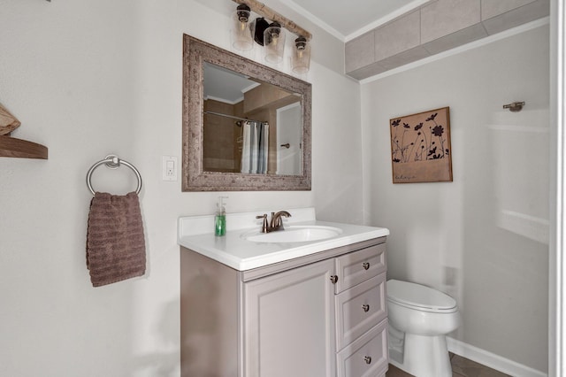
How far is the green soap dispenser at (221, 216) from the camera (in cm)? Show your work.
Endpoints: (221, 196), (220, 236)
True size: about 20.0 cm
Size in the image = sqrt((221 - 220)^2 + (236 - 196)^2) = 40 px
Focal length: about 270 px
Depth = focal length * true size / size in the image = 270 * 20.0 / 40 = 135.0 cm
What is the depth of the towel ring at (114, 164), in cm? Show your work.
Endpoints: (85, 177), (142, 177)
True size: about 23.1 cm
Size in the image = 142 - 85 = 57 px
Depth = focal length * true size / size in the image = 270 * 23.1 / 57 = 109.4 cm
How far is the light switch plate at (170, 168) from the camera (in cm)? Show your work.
Endpoints: (170, 156), (170, 181)
True size: about 12.1 cm
Size in the image = 181 - 156 = 25 px
Depth = focal length * true size / size in the image = 270 * 12.1 / 25 = 130.7 cm
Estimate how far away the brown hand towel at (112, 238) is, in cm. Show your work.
Endpoints: (106, 192), (108, 284)
True size: about 36.0 cm
Size in the image = sqrt((108 - 106)^2 + (284 - 192)^2) = 92 px
Depth = focal length * true size / size in the image = 270 * 36.0 / 92 = 105.7 cm
